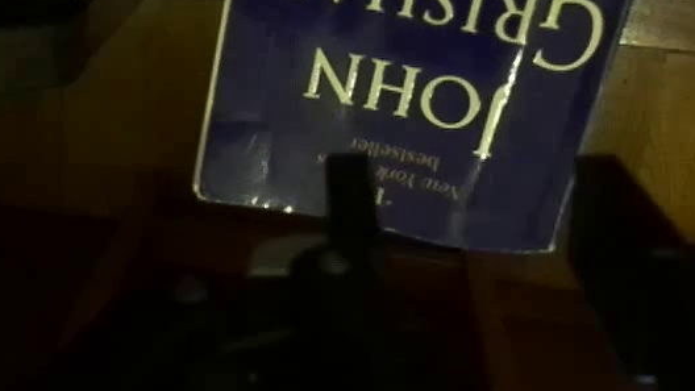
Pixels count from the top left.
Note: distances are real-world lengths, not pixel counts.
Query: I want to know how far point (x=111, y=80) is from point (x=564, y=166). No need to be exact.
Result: approx 951 mm
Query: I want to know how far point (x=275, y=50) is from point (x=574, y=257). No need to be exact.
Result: approx 108 mm
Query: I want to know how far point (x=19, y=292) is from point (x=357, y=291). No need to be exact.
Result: approx 1002 mm
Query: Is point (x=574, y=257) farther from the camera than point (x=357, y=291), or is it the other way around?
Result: Point (x=574, y=257) is the farther one.
